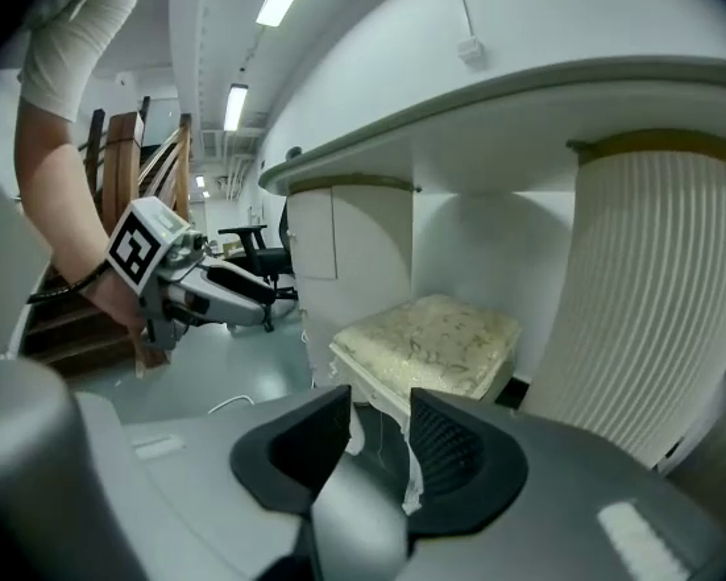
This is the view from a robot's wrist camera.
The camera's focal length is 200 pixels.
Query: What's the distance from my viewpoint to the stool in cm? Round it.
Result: It's 34 cm away.
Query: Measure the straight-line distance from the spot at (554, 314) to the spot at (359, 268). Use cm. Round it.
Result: The distance is about 61 cm.
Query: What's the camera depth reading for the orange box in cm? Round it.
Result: I don't see an orange box.
